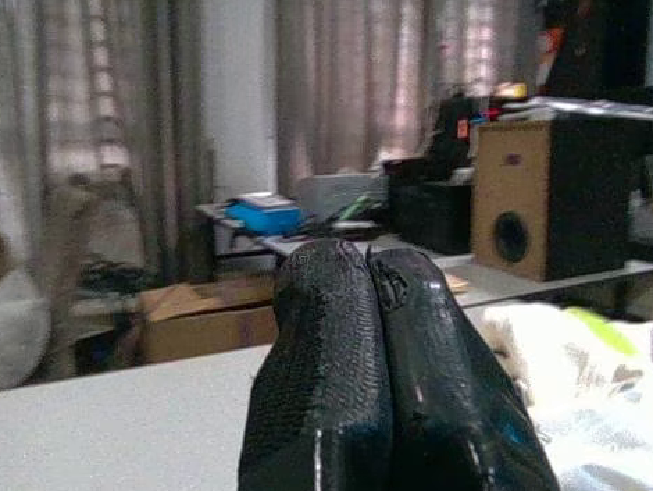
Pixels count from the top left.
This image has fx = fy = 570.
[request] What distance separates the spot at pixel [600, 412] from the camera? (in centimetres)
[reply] Approx. 39.8 centimetres
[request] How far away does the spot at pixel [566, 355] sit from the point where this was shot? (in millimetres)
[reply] Approx. 460 millimetres
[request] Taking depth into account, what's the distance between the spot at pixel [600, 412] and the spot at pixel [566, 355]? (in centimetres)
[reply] Approx. 6.7 centimetres
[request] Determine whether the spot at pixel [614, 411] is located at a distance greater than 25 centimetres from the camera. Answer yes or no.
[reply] Yes
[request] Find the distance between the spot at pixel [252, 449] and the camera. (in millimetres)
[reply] Approx. 64 millimetres
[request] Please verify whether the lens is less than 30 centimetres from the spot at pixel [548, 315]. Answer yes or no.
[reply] No
